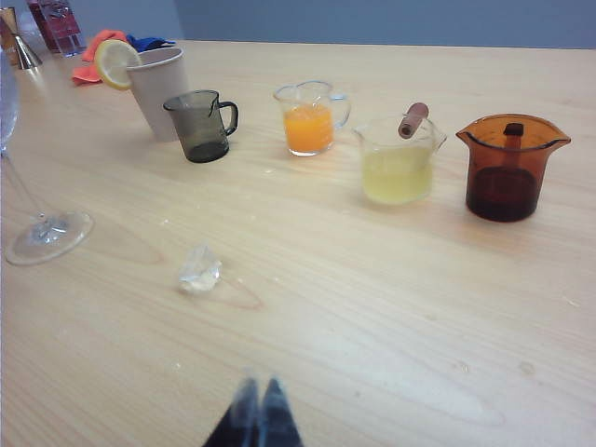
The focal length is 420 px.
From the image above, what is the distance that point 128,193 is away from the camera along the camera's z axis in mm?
428

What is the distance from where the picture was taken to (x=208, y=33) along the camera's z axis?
2.468 meters

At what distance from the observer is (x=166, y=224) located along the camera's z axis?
0.374 meters

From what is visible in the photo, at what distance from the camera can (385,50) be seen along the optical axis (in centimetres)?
69.6

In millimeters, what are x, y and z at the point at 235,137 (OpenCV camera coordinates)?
(-81, -101, 504)

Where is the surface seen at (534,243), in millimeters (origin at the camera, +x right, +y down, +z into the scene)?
(159, 15, 294)

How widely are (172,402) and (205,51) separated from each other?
76.8 centimetres

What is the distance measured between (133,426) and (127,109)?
522 mm

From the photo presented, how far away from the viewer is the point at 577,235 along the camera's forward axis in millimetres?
295

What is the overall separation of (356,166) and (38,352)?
0.295 metres

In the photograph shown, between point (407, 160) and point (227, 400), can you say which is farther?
point (407, 160)

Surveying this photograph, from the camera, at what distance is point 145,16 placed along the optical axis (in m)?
2.366

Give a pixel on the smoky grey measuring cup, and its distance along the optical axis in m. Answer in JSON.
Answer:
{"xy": [200, 126], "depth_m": 0.442}

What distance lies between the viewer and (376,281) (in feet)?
0.934

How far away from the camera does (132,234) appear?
36.9 cm

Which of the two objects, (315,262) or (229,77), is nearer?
(315,262)

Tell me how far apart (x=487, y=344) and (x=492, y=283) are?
1.89 inches

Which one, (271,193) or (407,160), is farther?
(271,193)
